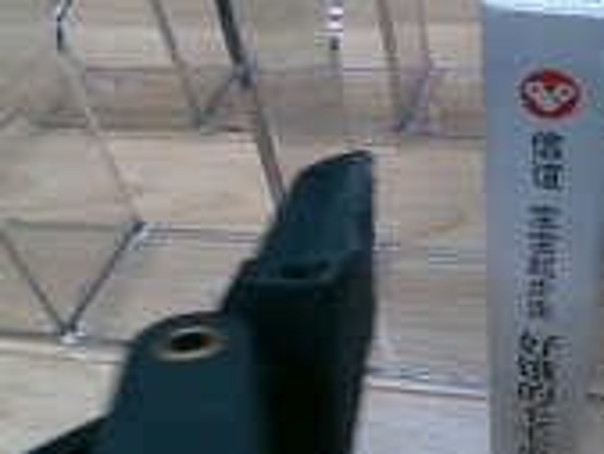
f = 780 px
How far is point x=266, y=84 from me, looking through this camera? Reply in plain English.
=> Roughly 15.6 cm.
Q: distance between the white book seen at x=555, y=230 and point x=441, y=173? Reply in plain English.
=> About 17.3 cm.
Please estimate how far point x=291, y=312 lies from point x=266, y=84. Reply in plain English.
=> I'd say 8.6 cm.
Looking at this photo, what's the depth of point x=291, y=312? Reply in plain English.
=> I'd say 7.8 cm.
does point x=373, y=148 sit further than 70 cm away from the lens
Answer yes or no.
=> No
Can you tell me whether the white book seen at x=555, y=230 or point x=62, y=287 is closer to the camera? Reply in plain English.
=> Pretty sure it's the white book seen at x=555, y=230.
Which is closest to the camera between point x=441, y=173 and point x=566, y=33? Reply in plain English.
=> Point x=566, y=33 is nearer the lens.
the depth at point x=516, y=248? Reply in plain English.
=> Approximately 9.2 cm.
